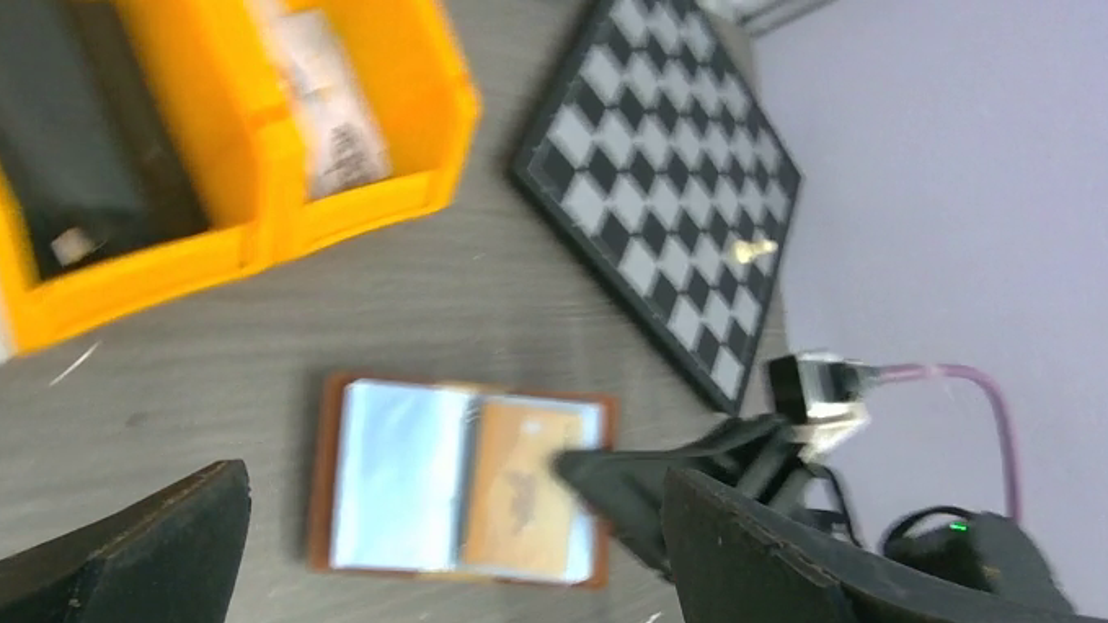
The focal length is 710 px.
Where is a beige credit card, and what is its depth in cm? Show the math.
Pixel: (519, 512)
Edges: (513, 575), (534, 405)
Apparent size = √((534 - 513)² + (575 - 405)²) = 171 px
Real size ≈ 8.8 cm
Distance from the camera = focal length · real size / apparent size = 710 · 8.8 / 171 = 36.5 cm
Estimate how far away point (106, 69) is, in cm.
31.5
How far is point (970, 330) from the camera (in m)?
0.64
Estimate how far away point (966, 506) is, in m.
0.65
